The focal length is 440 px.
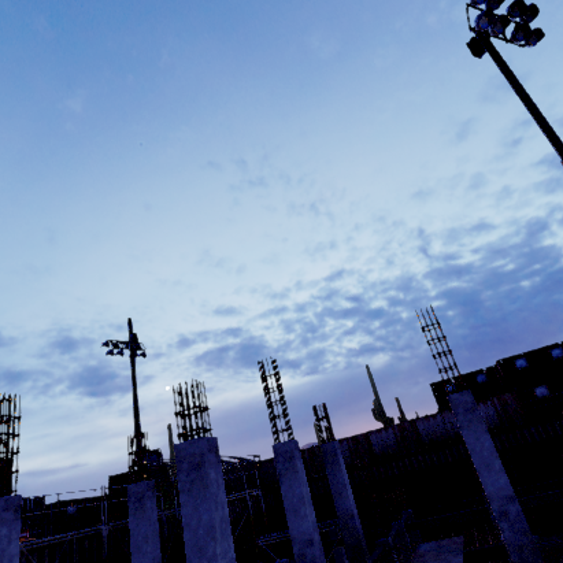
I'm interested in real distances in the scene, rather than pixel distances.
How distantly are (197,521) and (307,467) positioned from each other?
33.1 meters

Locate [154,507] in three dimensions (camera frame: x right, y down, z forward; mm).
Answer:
(-3977, 6996, 13915)

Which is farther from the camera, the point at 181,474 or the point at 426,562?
the point at 426,562

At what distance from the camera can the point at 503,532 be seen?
34.0ft

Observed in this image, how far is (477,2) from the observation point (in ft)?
43.0

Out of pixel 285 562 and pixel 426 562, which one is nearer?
pixel 426 562

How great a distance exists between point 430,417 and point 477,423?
89.6ft

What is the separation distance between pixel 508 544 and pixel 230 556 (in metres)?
6.53

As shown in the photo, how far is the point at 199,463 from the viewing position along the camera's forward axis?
810 centimetres

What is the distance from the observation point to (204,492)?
790 cm

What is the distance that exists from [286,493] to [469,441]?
4.95 m

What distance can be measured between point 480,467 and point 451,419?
27252 millimetres

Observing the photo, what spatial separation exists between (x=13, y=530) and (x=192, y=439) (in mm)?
4831

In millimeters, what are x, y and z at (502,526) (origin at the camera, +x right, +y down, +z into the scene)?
(4987, 5549, 10403)

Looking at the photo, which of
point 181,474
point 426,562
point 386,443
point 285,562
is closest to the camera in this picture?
point 181,474

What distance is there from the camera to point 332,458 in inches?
666

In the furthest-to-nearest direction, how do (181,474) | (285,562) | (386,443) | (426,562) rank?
(386,443) > (285,562) > (426,562) > (181,474)

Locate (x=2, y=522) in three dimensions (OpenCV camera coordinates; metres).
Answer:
(-5.88, 5.05, 9.35)

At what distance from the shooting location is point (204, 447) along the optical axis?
27.0 feet

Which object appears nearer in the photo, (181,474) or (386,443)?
(181,474)

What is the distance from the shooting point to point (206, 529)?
7688mm

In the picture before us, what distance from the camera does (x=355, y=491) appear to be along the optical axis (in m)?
34.4

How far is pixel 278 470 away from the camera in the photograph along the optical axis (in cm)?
1251
